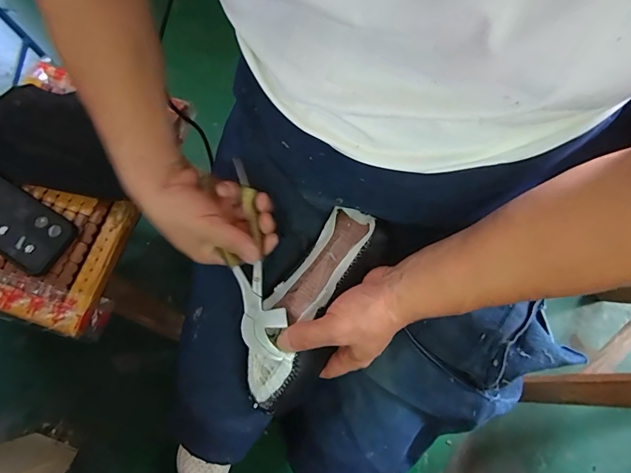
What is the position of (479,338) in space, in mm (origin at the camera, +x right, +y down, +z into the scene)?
(155, 97, 380)

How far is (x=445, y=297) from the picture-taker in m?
0.33

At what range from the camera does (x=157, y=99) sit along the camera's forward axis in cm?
35.9

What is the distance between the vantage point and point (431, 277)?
331mm

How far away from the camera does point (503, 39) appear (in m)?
0.19

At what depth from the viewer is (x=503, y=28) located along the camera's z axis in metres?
0.19

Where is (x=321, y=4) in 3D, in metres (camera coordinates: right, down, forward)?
(0.003, -0.138, 0.234)

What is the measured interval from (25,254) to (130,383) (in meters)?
0.54

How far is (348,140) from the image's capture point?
0.972ft

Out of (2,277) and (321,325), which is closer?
(321,325)

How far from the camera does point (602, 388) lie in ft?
2.20

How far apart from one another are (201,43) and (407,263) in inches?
15.72

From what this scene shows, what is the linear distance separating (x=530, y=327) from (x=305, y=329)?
216 millimetres

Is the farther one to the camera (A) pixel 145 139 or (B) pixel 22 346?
(B) pixel 22 346

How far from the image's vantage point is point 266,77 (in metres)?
0.30

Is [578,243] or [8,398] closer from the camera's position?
[578,243]

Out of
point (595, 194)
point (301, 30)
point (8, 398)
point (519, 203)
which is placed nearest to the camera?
point (301, 30)

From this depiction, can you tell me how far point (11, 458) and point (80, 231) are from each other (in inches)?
18.04

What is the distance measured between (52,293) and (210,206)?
0.27 metres

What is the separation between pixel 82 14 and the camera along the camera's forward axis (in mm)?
303

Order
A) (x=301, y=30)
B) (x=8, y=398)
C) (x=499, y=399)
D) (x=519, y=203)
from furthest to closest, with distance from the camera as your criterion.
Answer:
1. (x=8, y=398)
2. (x=499, y=399)
3. (x=519, y=203)
4. (x=301, y=30)

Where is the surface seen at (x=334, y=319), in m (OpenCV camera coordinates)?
(0.016, 0.071, 0.338)
